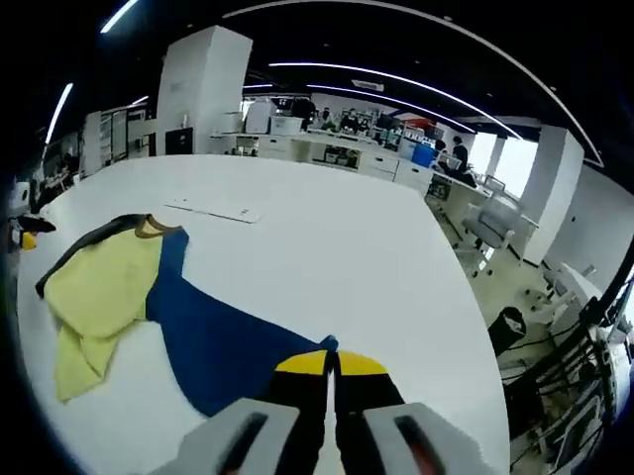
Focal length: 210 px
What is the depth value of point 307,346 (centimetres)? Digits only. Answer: 19.5
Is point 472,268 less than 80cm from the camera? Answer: No.
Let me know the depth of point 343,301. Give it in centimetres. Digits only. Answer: 27.1
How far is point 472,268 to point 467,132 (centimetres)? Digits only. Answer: 614.5
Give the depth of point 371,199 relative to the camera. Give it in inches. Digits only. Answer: 24.7
